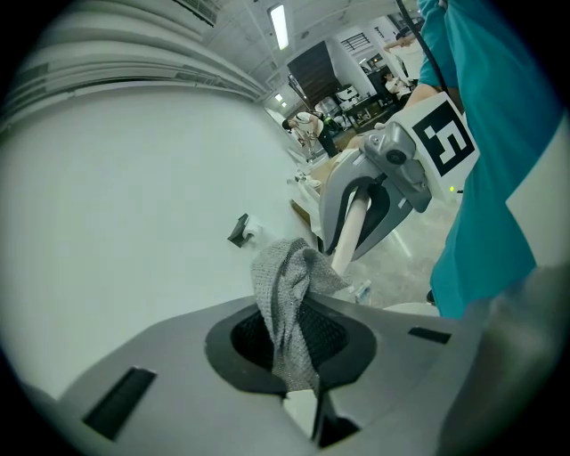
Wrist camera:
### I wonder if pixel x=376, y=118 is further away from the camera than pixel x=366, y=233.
yes

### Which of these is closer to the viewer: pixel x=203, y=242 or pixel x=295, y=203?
pixel x=203, y=242

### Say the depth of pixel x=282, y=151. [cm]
roughly 238.9 centimetres

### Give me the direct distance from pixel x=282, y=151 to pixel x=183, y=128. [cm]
roughly 189.5 centimetres

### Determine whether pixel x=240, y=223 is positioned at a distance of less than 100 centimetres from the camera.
yes

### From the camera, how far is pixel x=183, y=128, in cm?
roughly 77.4 centimetres

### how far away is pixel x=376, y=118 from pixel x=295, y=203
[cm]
roughly 349.0 centimetres

